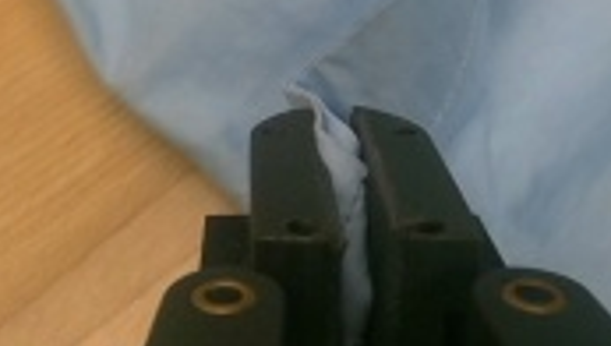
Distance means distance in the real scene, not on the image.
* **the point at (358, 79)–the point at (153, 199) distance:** 4.0 centimetres
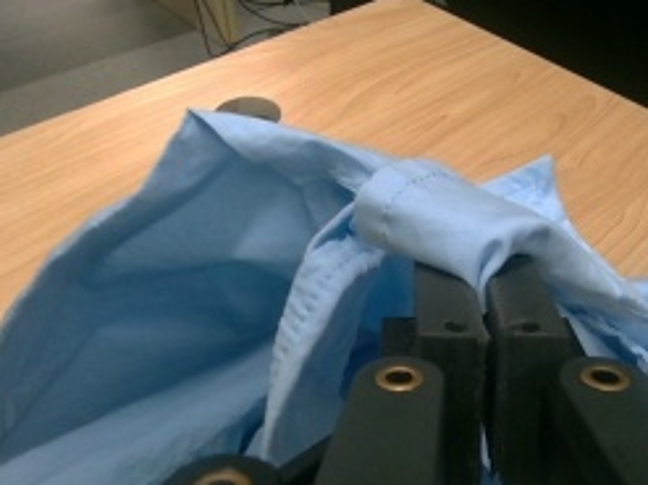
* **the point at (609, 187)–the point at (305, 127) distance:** 22.1 centimetres
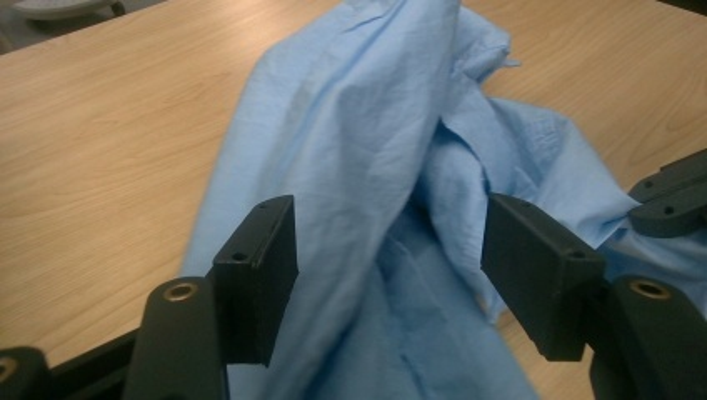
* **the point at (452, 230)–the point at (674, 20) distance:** 34.9 centimetres
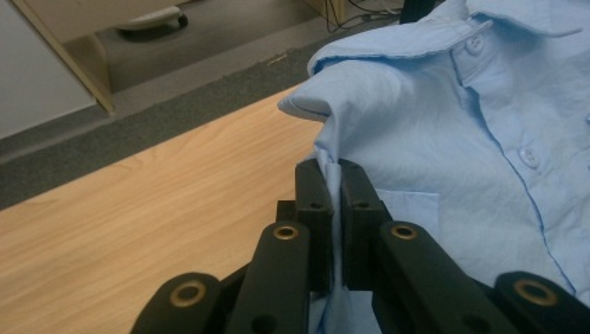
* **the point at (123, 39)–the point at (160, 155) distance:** 176.0 centimetres
